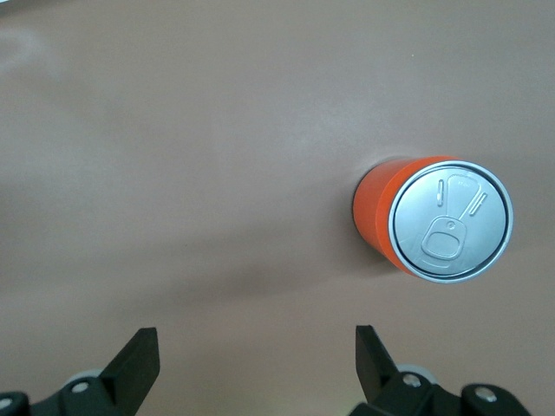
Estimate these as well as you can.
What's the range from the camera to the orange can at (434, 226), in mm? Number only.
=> 444
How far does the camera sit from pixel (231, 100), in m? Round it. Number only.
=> 0.63
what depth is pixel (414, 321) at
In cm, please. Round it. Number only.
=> 67
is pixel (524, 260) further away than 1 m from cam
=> nope
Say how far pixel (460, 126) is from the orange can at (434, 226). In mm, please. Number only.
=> 281
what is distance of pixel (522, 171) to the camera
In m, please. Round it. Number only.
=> 0.62
